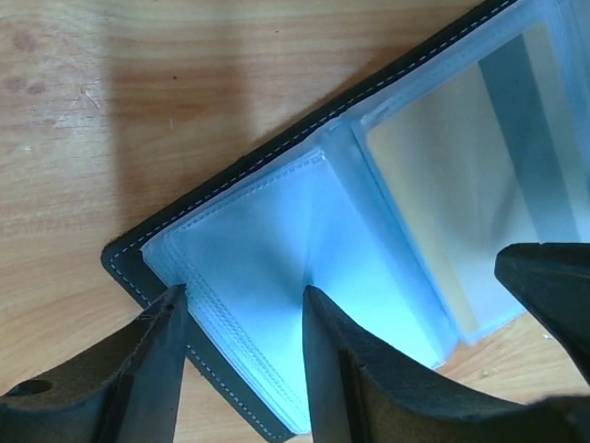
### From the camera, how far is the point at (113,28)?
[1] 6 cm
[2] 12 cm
[2] 12 cm

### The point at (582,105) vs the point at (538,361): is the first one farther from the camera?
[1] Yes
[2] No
[2] No

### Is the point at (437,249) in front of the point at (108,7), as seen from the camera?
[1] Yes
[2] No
[2] No

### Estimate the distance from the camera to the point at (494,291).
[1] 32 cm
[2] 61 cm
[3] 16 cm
[3] 16 cm

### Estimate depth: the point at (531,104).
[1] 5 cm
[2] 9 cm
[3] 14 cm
[3] 14 cm

